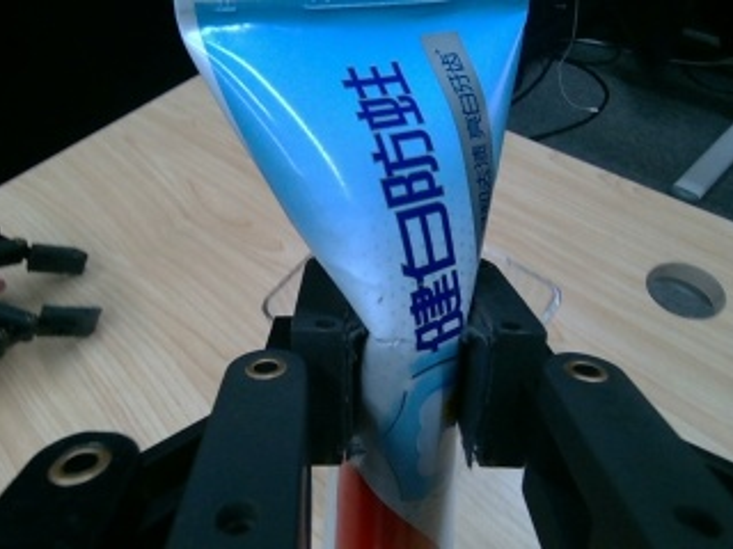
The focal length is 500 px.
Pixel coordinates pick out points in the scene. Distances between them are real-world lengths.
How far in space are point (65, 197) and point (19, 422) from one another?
0.233m

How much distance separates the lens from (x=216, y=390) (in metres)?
0.331

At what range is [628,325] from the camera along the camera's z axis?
33.6 centimetres

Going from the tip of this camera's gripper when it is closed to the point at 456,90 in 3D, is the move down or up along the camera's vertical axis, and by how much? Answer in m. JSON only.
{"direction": "up", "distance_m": 0.036}

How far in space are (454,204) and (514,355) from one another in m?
0.025

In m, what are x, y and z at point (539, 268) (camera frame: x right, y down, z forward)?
(0.128, -0.004, 0.372)

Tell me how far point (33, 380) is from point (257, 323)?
0.537 ft

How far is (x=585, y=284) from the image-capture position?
0.359 meters

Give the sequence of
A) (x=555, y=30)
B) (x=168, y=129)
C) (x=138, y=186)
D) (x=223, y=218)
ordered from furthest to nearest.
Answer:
1. (x=555, y=30)
2. (x=168, y=129)
3. (x=138, y=186)
4. (x=223, y=218)

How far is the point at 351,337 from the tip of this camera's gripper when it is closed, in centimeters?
3.5

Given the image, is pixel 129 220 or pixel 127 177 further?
pixel 127 177

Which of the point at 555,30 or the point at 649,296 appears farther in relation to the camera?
the point at 555,30

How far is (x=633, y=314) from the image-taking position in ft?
1.119

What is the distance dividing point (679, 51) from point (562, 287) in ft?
5.756

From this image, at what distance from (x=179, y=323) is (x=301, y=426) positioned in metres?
0.335

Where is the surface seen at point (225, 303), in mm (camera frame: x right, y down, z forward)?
(-107, 22, 376)

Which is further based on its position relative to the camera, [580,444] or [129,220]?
[129,220]

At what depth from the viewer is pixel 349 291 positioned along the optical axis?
7.9cm

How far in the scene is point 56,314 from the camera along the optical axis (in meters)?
0.335

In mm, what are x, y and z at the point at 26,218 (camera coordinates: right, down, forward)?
(-319, -53, 458)

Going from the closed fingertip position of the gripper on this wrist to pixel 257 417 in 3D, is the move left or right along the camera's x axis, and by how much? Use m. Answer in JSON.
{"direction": "left", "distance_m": 0.020}

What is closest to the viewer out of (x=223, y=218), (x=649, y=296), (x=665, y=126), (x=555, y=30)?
(x=649, y=296)

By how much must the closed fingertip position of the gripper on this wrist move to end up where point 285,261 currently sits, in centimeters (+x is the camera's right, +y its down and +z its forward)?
(-7.2, -1.6, 28.4)

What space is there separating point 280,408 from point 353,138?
0.040m

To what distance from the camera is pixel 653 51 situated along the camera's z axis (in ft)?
4.993

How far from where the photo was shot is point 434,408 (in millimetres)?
85

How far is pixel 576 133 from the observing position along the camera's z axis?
1.455 metres
